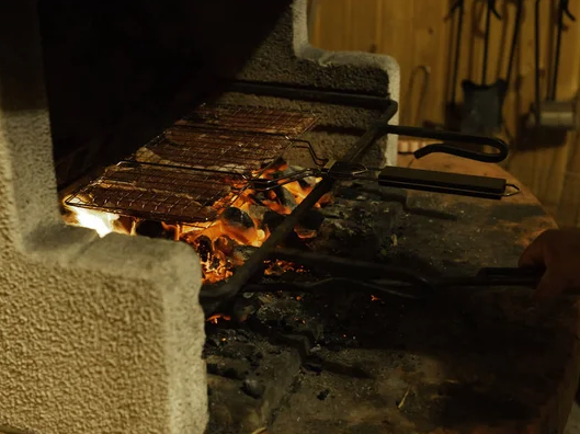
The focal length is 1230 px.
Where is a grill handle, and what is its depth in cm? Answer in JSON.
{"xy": [444, 182], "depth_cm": 185.3}
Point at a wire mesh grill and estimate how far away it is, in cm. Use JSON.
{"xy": [194, 163], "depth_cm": 206.0}
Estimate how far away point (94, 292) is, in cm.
153.1
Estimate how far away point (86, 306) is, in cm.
154.4
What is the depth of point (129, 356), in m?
1.54
